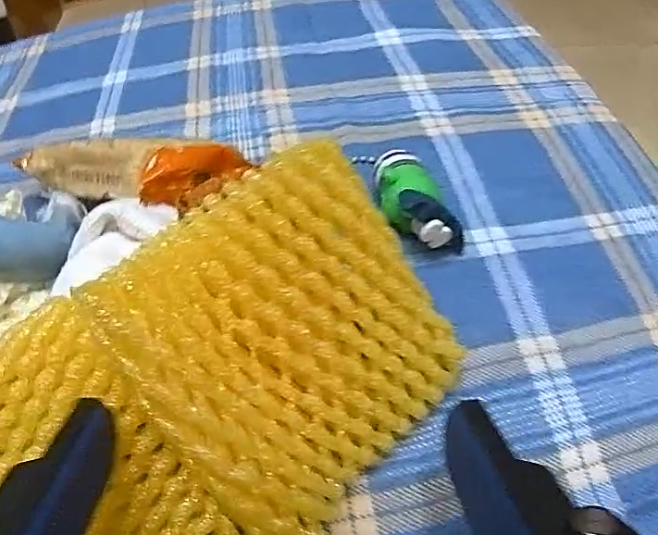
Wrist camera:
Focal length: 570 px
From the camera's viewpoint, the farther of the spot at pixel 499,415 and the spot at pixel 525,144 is the spot at pixel 525,144.
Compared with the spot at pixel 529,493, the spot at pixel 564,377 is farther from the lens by 8 centimeters.
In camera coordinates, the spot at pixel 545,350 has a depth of 17 centimeters.
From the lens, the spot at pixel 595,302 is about 18 centimeters away.
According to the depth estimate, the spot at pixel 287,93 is 26 centimeters from the camera.
